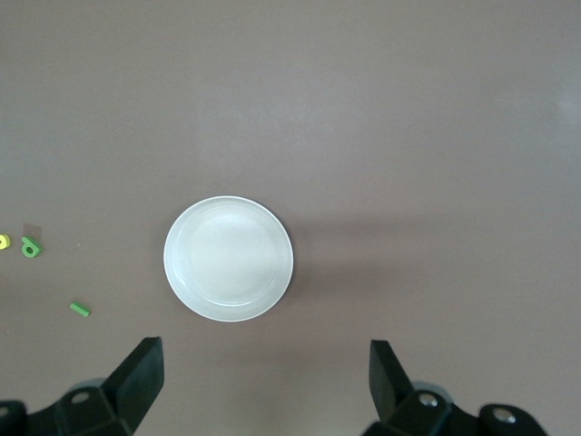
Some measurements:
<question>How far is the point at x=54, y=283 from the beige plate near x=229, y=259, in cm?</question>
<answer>29.6 cm.</answer>
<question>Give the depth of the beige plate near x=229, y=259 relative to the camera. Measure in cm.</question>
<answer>55.8 cm.</answer>
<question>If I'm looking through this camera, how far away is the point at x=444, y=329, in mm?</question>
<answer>574 mm.</answer>
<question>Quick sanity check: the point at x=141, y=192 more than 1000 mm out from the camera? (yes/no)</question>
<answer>No.</answer>
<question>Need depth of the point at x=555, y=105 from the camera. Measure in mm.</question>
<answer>519 mm.</answer>
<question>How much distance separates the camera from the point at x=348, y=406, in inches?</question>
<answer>23.6 in.</answer>
